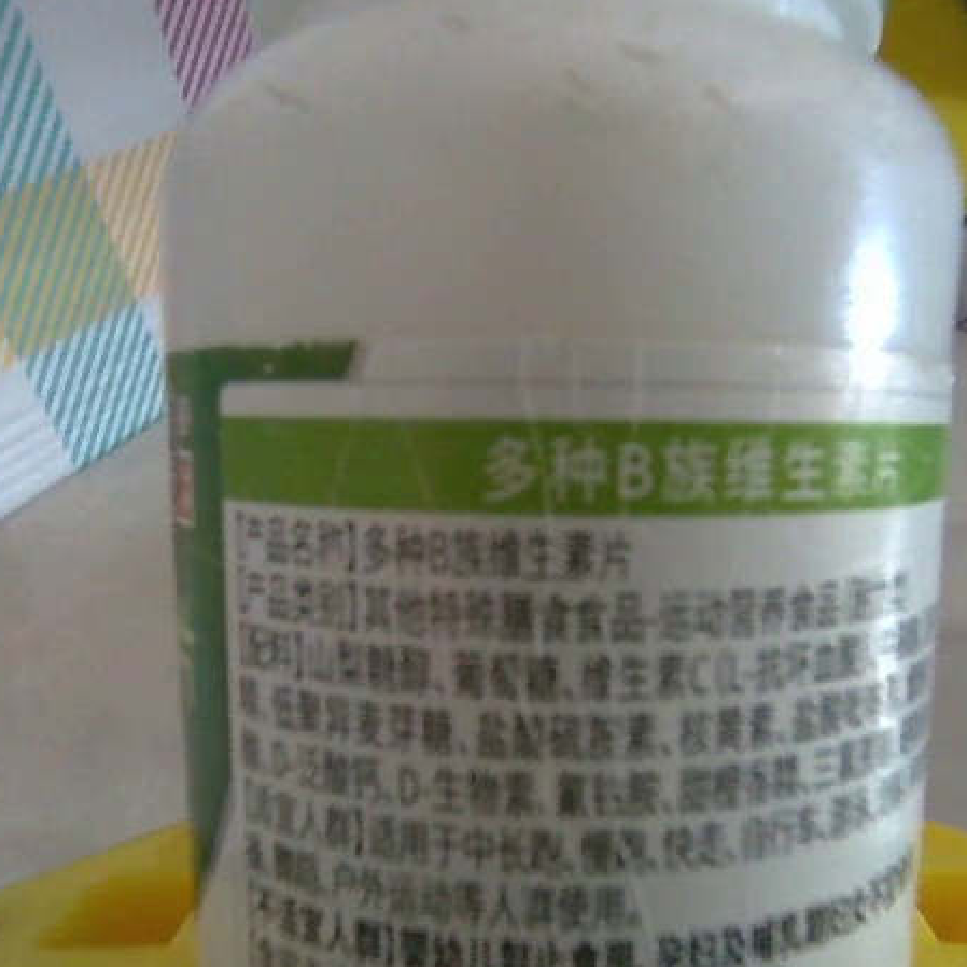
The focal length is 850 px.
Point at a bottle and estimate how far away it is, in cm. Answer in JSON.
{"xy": [563, 289], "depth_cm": 4.5}
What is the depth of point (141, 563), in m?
0.465
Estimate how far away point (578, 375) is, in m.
0.045
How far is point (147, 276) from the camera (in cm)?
55.8
